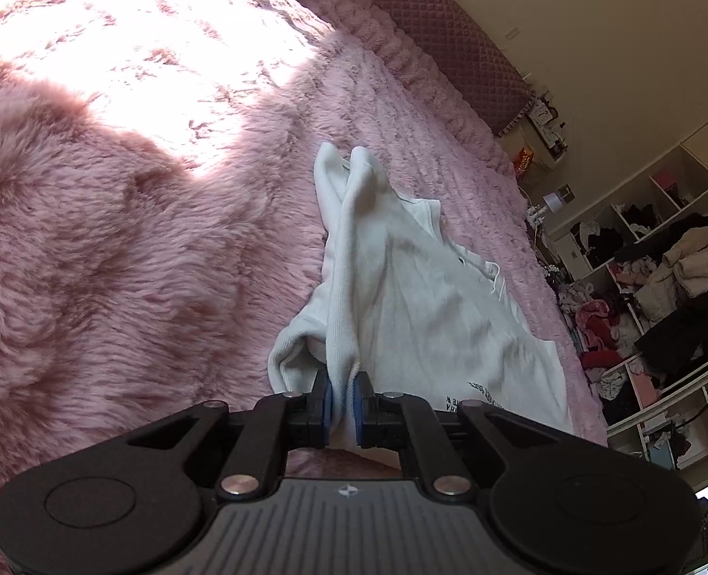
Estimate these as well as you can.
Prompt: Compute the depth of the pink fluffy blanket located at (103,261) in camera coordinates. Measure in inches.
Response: 4.6 inches

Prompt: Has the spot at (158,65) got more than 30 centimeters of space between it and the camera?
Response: no

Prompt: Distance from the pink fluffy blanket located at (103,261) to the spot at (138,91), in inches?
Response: 5.1 inches

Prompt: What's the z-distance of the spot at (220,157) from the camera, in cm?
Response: 20.3 centimeters

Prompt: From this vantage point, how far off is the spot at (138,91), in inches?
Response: 6.7 inches

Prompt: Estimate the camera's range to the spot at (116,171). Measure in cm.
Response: 13.8 centimeters

